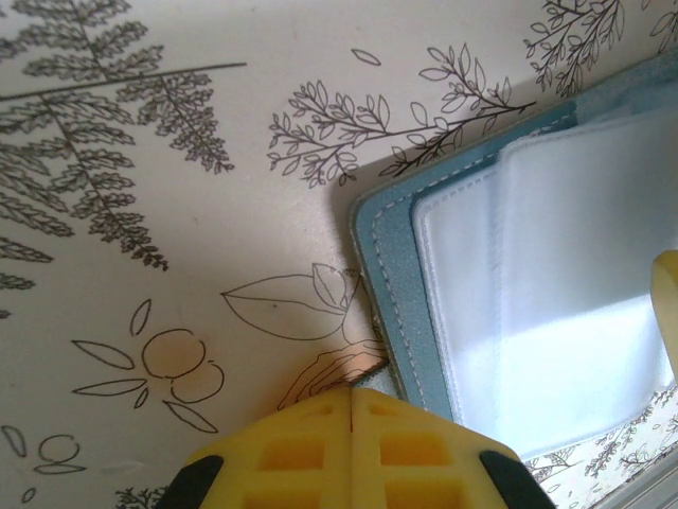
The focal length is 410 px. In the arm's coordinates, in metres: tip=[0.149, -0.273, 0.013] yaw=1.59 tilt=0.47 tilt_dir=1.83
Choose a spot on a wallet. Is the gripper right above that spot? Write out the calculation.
Wallet: pixel (506, 257)
Where the gripper would land: (347, 401)
Gap right in the image ≈ 0.040 m
Gap up in the image ≈ 0.030 m
Image right, in the arm's axes = (cos(yaw), sin(yaw)) = (cos(1.59), sin(1.59)) = (-0.019, 1.000)
Image up, in the arm's axes = (-sin(yaw), cos(yaw)) = (-1.000, -0.019)
Move = gap right · image right + gap up · image up = 0.040 · (-0.019, 1.000) + 0.030 · (-1.000, -0.019) = (-0.031, 0.039) m
Target = tip + move = (0.149, -0.273) + (-0.031, 0.039) = (0.118, -0.234) m
Distance to move = √((-0.031)² + 0.039²) = 0.050 m
Lined up (within 0.02 m)? 0.050 ≥ 0.02, so no
